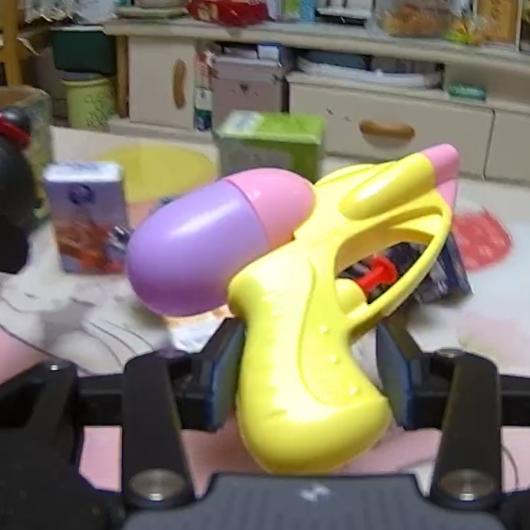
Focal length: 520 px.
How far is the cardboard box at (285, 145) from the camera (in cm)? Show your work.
Physical size ~ 6.7 cm
Edge pixels: (216, 140), (323, 149)
Apparent size = sqrt((323 - 216)**2 + (149 - 140)**2) = 107 px
Distance = focal length * physical size / apparent size = 520 * 6.7 / 107 = 32.6 cm
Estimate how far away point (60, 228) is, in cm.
28.8
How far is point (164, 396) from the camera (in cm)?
7.7
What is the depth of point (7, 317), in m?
0.265
